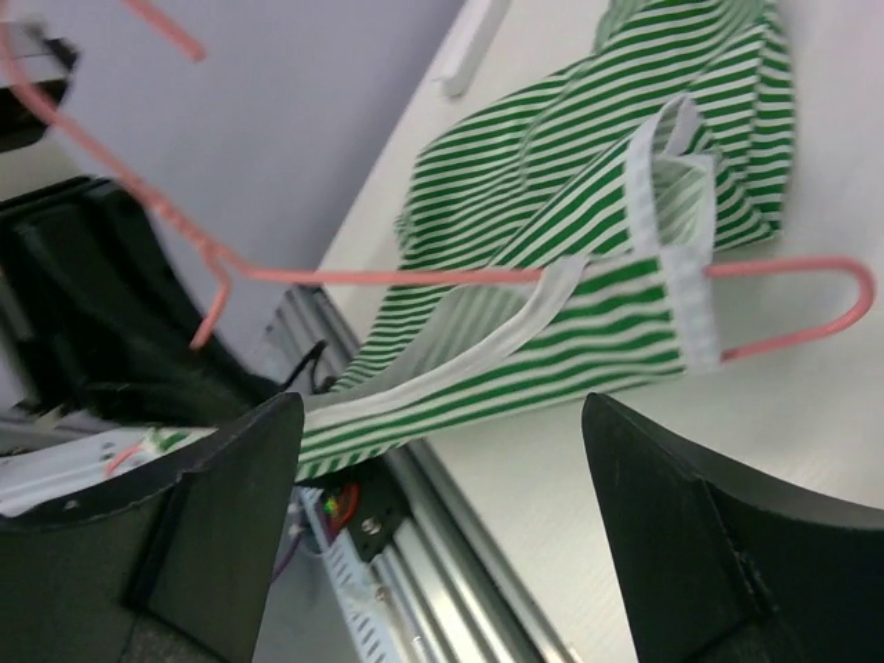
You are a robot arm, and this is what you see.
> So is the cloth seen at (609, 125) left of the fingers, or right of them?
Right.
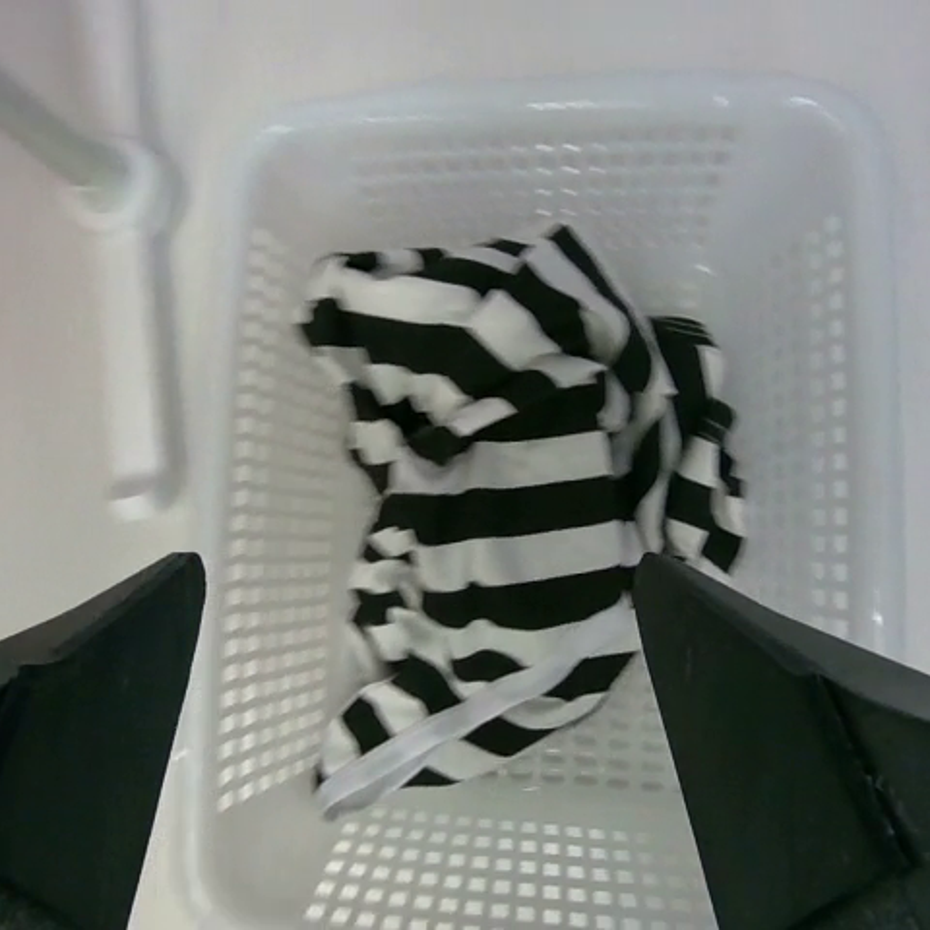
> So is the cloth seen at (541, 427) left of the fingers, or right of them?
Right.
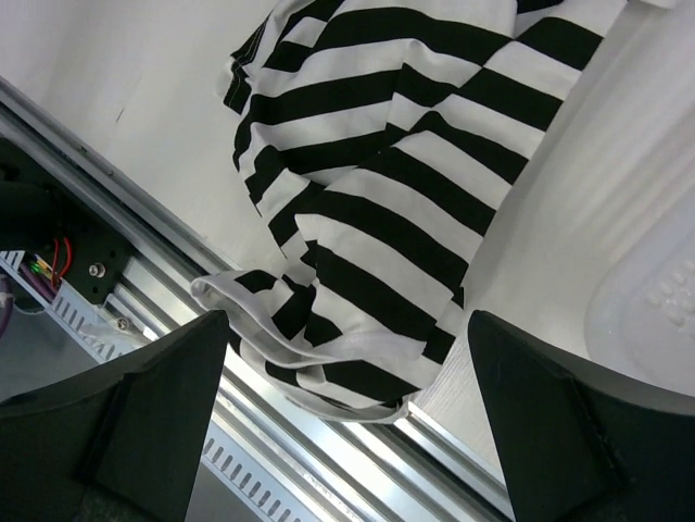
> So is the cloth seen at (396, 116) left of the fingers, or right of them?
Right.
